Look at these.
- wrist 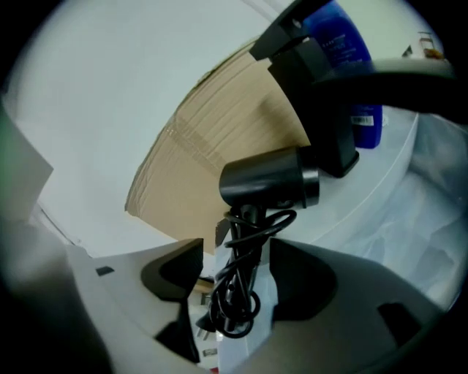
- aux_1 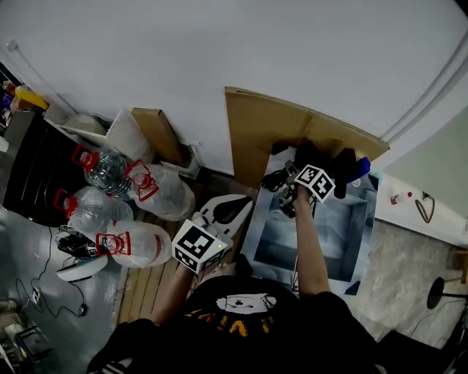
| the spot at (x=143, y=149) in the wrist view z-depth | 17.6 cm |
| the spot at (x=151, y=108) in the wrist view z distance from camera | 14.1 cm |
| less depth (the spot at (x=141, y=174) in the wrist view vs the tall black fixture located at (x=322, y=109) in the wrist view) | the tall black fixture located at (x=322, y=109) in the wrist view |
